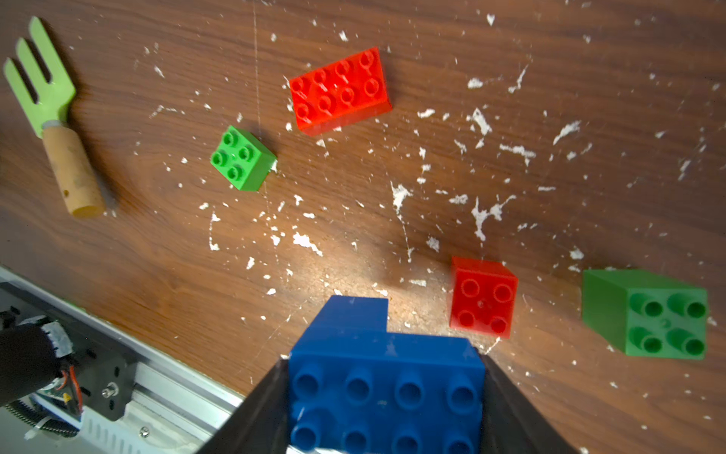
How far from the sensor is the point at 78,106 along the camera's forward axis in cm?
24.3

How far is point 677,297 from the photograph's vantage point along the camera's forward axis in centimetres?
11.6

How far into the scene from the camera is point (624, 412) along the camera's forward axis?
15.8 cm

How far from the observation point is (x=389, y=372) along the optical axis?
7.7 centimetres

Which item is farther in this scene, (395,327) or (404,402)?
(395,327)

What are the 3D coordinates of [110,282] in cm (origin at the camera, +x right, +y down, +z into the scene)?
(-26.3, 5.0, 25.2)

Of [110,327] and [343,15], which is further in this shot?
[110,327]

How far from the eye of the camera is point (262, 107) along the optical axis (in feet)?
0.653

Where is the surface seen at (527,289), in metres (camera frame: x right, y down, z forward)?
(0.099, 0.037, 0.165)

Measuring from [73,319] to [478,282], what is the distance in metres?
0.400

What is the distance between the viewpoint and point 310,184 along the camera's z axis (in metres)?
0.194

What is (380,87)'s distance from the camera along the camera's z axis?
0.523ft

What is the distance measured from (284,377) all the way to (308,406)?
0.038ft

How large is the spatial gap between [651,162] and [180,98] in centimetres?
33.8

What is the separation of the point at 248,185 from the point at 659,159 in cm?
26.2

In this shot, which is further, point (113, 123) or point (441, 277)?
point (113, 123)

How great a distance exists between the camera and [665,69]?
0.141 meters

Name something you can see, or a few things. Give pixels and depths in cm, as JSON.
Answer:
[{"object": "long red brick", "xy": [339, 90], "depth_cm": 16.5}, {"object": "red cube", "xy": [483, 296], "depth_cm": 13.5}, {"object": "green cube", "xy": [242, 158], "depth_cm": 18.2}, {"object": "wooden handle", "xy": [73, 173], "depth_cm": 22.0}]
